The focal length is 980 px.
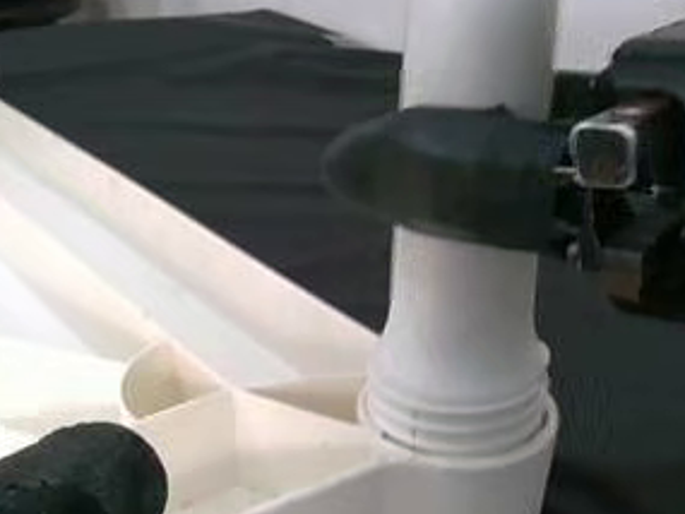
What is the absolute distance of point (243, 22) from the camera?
84.8cm

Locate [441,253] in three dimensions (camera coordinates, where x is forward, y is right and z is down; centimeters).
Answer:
(21.5, 2.2, 0.0)

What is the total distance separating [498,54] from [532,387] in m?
0.081

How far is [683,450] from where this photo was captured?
287 mm

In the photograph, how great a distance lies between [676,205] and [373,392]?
94 mm

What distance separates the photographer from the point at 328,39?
32.36 inches

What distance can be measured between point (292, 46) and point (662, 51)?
2.118 feet

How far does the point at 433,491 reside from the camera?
9.14 inches

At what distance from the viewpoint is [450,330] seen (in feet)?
0.729

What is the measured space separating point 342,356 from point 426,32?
0.381ft

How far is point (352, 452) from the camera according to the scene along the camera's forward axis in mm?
239

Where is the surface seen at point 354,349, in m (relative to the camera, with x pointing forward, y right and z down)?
(0.288, 0.004, 0.028)

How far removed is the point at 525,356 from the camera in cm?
23.1

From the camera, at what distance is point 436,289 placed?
219mm

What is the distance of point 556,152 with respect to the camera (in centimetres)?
18.3

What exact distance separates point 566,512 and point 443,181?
0.375 ft

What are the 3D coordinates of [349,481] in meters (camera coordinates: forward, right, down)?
(0.225, 0.002, 0.053)

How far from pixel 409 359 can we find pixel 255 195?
27.0 cm
